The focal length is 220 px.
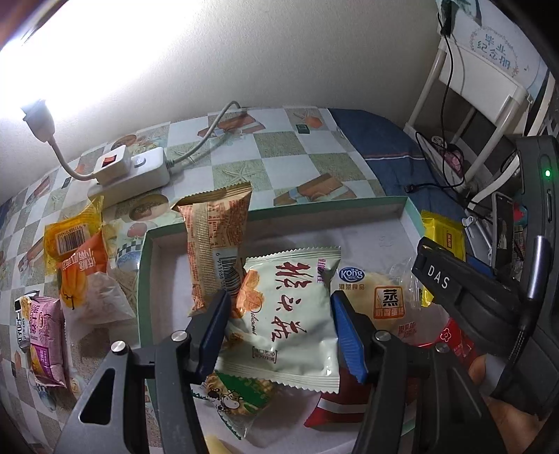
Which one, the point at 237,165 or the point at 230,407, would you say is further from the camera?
the point at 237,165

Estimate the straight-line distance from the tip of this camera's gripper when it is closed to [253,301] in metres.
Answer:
0.026

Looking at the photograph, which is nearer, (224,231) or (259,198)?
(224,231)

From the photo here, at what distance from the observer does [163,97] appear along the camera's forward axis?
26.0 cm

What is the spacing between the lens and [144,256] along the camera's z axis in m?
0.157

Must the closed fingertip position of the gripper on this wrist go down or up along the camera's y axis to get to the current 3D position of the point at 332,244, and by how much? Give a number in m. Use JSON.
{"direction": "up", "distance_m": 0.030}

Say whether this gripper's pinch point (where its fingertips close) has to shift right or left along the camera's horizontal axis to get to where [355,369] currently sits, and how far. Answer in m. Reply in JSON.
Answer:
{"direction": "right", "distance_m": 0.030}

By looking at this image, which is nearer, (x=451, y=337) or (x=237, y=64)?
(x=451, y=337)

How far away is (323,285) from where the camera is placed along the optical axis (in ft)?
0.366

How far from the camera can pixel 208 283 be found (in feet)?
0.459

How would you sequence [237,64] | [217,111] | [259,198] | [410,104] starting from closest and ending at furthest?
[259,198], [237,64], [217,111], [410,104]

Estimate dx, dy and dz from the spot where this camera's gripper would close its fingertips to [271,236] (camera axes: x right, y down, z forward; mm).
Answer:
(-7, -38, 76)

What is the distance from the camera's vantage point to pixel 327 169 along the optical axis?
26.7 cm

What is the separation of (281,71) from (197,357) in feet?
1.310

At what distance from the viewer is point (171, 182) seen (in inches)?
9.27

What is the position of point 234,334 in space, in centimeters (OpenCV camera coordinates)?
(-2.2, 4.6, 9.7)

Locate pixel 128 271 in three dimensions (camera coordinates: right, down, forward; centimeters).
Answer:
(-15.1, 3.2, 17.5)

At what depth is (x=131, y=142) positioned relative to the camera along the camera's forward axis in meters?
0.264

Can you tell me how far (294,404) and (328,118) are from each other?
1.331ft

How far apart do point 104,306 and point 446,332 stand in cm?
28.0

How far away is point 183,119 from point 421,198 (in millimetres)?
411

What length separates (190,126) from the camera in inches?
11.27

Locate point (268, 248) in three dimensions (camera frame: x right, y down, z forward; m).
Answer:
(-0.009, 0.008, 0.202)

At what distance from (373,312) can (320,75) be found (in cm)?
39.2

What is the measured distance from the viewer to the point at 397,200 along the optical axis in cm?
22.4

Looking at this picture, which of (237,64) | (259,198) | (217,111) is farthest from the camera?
(217,111)

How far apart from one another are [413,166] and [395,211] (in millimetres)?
152
